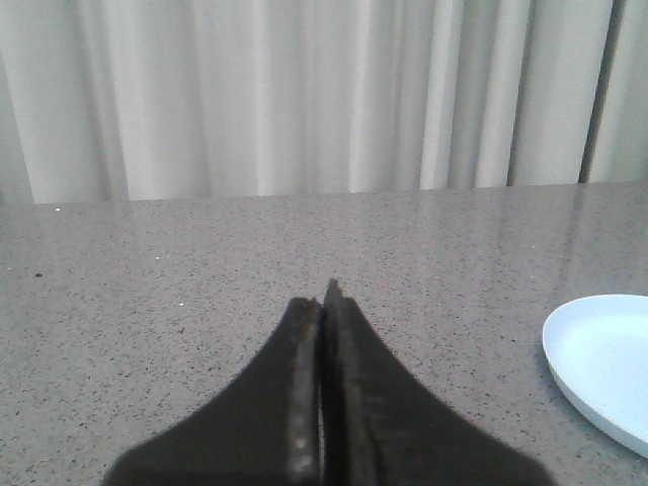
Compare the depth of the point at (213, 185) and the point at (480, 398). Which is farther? Of the point at (213, 185) and the point at (480, 398), the one with the larger depth is the point at (213, 185).
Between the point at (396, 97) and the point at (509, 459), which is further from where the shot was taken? Between the point at (509, 459) and the point at (396, 97), the one lying at greater depth is the point at (396, 97).
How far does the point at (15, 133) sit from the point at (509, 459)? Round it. Taking depth into account, the point at (509, 459) and the point at (15, 133) are 75 centimeters apart.
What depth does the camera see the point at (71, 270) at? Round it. The image puts the point at (71, 270) at a depth of 51 centimeters.
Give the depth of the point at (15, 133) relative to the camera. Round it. Along the camera's viewing axis, the point at (15, 133) is 66 centimeters out.
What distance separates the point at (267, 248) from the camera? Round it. Seen from the camera, the point at (267, 248) lies at a depth of 56 centimeters.
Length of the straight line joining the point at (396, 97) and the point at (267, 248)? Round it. The distance of the point at (396, 97) from the point at (267, 248) is about 30 centimeters.
